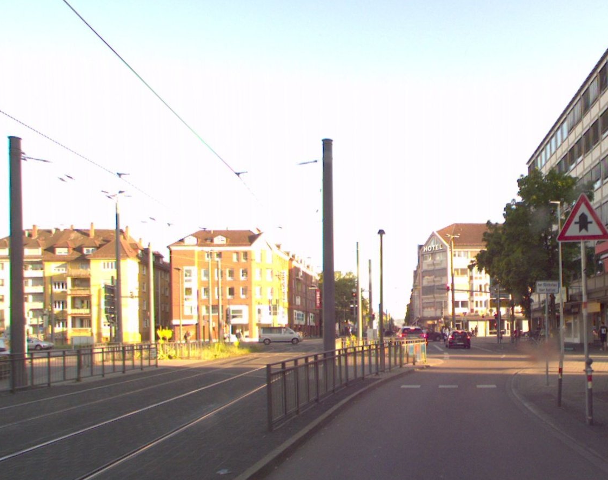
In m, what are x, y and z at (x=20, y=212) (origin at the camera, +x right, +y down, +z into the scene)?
(-7.03, -0.54, 15.68)

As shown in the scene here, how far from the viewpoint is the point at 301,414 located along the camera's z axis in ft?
28.8

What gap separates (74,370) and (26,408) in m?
5.04

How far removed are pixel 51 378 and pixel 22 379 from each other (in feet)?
3.10

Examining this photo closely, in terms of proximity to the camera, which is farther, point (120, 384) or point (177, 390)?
point (120, 384)

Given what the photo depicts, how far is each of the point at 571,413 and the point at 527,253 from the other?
954 inches

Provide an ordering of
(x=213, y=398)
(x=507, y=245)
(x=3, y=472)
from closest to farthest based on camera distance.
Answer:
(x=3, y=472) < (x=213, y=398) < (x=507, y=245)

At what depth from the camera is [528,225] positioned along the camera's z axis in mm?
33382

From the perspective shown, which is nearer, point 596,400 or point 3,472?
point 3,472

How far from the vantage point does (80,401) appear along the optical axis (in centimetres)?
1251

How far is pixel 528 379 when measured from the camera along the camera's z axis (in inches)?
535

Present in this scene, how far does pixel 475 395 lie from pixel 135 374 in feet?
42.9

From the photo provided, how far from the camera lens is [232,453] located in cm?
618

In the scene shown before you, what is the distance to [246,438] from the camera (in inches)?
276

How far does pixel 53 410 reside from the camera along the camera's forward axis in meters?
11.1

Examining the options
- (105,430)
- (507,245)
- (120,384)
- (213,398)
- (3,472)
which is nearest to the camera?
(3,472)

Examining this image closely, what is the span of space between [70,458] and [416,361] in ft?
47.8

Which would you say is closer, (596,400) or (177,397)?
(596,400)

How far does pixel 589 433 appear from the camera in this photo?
20.9 feet

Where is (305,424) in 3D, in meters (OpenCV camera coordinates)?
(0.06, 2.77, 7.84)

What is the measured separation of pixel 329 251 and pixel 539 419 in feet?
25.1

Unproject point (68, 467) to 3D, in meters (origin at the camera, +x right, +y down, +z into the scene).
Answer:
(-2.52, 2.50, 6.12)

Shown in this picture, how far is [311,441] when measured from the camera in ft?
23.2
